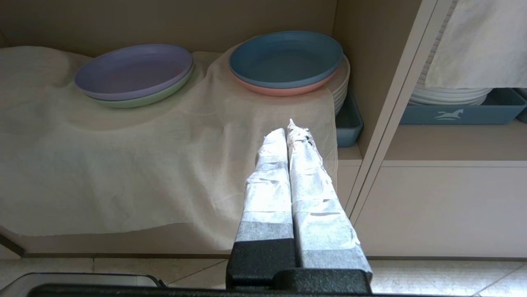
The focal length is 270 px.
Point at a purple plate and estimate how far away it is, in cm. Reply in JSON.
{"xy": [134, 69], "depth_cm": 49.9}
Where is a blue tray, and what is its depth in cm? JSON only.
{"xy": [460, 114], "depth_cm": 48.4}
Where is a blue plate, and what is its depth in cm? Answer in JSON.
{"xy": [286, 58], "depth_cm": 50.6}
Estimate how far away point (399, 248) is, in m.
0.659
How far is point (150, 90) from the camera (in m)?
0.401
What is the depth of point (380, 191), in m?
0.496
